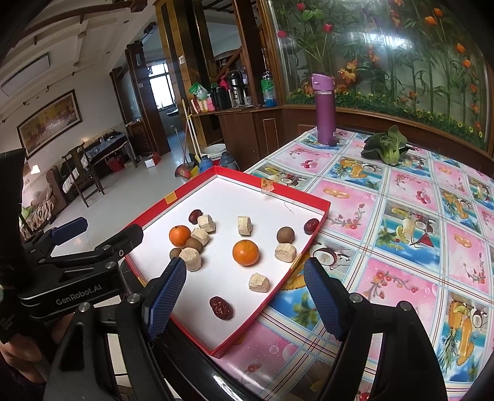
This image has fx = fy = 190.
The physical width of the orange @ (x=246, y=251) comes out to 3 cm.
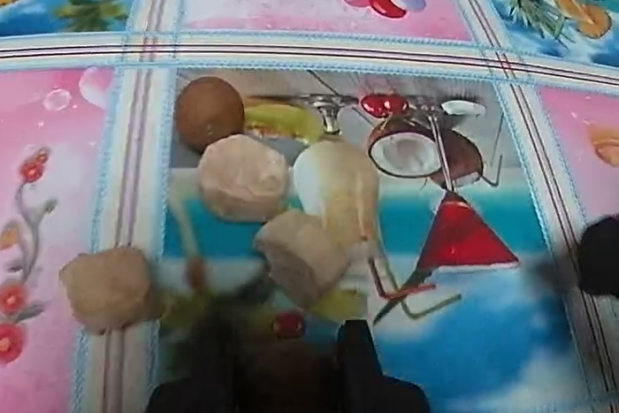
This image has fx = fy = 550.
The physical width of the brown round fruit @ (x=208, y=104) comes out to 2 cm.
